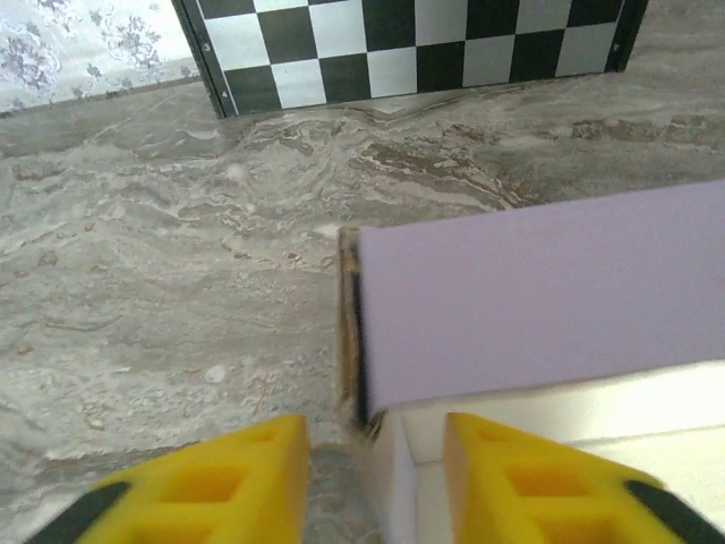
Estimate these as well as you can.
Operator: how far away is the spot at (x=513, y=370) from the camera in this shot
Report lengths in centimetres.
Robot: 7.2 cm from the camera.
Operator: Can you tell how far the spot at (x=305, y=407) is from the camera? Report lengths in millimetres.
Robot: Around 215 mm.
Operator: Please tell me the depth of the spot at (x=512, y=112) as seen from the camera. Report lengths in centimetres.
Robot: 35.3 cm, roughly.
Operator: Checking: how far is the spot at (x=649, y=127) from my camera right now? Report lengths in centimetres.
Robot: It's about 32.4 cm away.
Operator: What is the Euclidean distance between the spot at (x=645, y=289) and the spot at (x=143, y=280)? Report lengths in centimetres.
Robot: 27.8 cm or so.
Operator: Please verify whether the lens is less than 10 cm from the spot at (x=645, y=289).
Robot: Yes.
